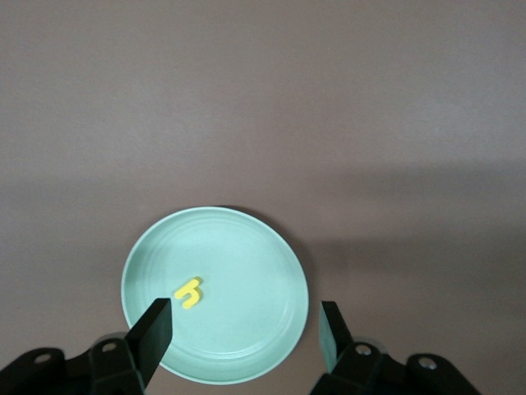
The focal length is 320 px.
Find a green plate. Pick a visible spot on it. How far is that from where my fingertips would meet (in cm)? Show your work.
Where the fingertips would meet: pixel (245, 321), depth ≈ 16.4 cm
Green plate: pixel (243, 325), depth ≈ 35.9 cm
Forward = object depth − fingertip depth = 35.9 − 16.4 = 19.5 cm
Right of the fingertips ≈ -1.4 cm
Down from the fingertips ≈ 7.8 cm
Distance = √(forward² + right² + down²) = √(19.5² + (-1.4)² + 7.8²) = 21.0 cm
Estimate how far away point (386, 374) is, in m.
0.104
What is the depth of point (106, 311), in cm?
37.1
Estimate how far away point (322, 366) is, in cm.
36.8
